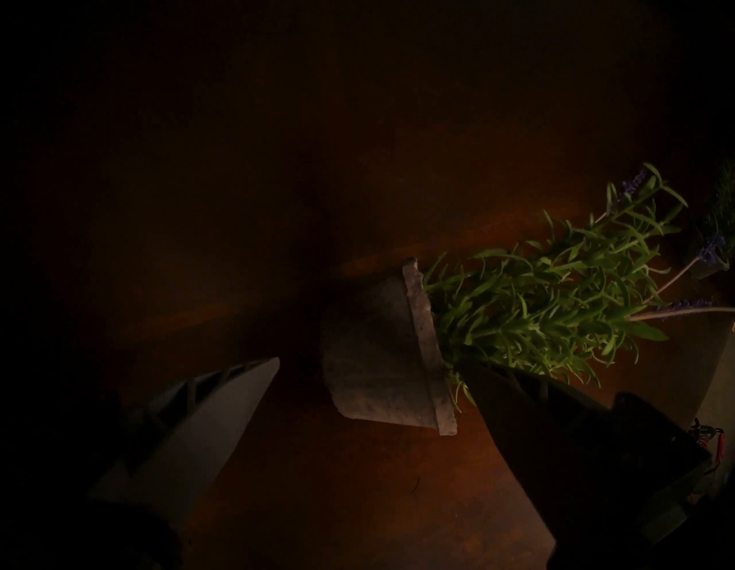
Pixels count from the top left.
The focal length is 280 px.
Prompt: Please tell me the depth of point (489, 103) as seen from the camera. [cm] Round it.
Response: 17 cm

Prompt: For the log: distance between point (435, 435) and point (375, 245)? [cm] Round it.
Response: 15 cm

Prompt: In this photo, does point (375, 245) lie less than 20 cm from the point the shot was taken from? Yes or no?
Response: No

